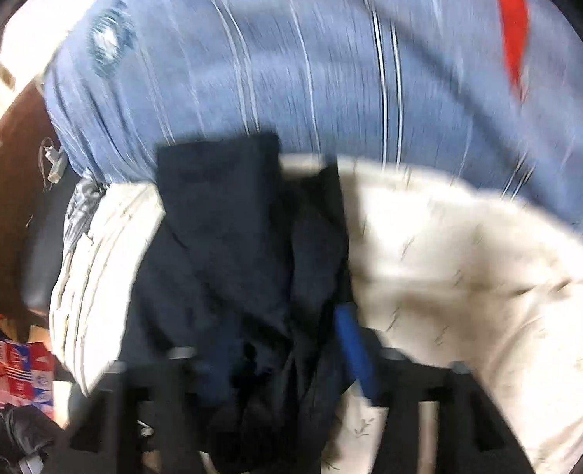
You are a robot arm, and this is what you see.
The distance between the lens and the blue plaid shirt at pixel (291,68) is 171 mm.
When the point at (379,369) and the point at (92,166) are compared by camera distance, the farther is the point at (92,166).
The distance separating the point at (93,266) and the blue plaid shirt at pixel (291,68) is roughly 499 mm.
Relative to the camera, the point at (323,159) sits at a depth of 227 mm.
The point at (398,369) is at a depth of 67 mm.
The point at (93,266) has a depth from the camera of 370 mm.
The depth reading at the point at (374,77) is 150 mm.
